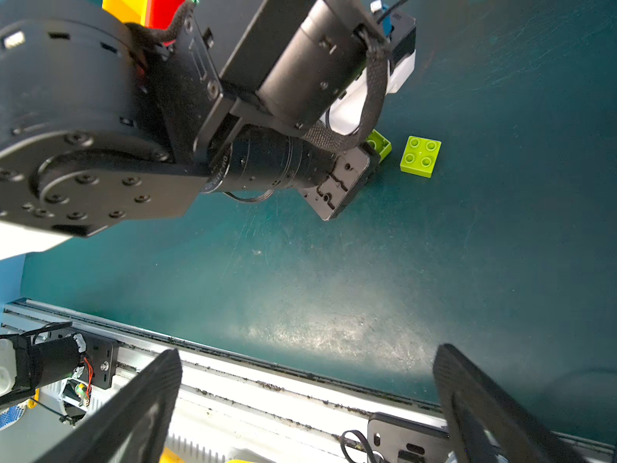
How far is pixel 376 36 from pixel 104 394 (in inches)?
22.43

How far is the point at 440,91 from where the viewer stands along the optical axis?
28.9cm

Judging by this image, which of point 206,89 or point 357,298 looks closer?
point 206,89

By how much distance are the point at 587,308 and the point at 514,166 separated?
12.8cm

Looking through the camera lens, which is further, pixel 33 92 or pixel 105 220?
pixel 105 220

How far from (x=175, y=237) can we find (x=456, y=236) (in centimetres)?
38.2

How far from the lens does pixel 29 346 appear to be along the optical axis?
376 millimetres

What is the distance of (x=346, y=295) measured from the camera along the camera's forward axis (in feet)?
0.991

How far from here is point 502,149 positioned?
10.42 inches

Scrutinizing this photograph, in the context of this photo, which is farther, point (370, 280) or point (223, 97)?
point (370, 280)

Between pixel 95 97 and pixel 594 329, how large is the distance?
0.365 m

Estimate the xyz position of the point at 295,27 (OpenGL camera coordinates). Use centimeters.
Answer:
(-0.6, 8.2, -10.9)

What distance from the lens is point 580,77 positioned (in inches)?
9.81

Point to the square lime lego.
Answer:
(420, 156)

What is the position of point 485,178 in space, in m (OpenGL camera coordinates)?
(0.176, 0.049, -0.267)

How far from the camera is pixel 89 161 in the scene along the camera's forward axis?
88 mm

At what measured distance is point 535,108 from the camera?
0.258 m

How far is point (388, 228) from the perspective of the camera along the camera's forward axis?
0.964ft
